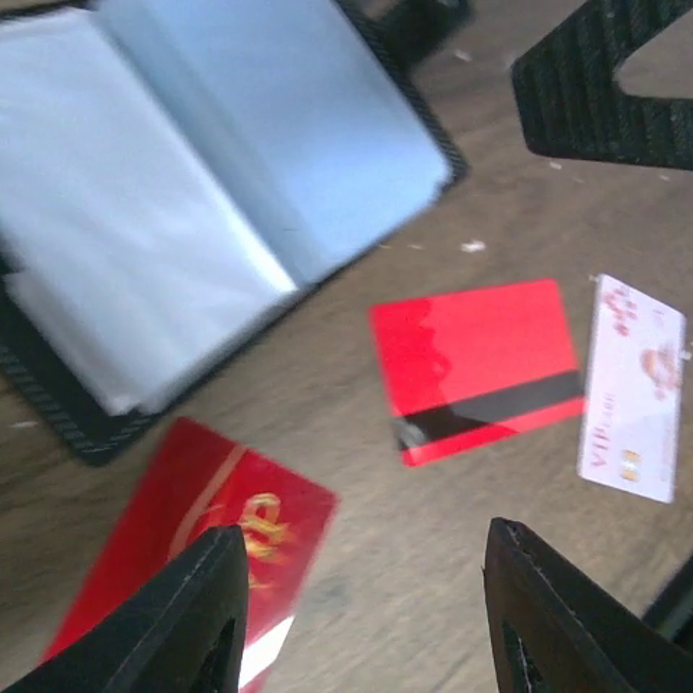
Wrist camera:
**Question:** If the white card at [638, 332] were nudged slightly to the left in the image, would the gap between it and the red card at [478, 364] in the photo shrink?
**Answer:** yes

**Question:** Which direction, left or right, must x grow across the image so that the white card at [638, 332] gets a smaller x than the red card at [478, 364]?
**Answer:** left

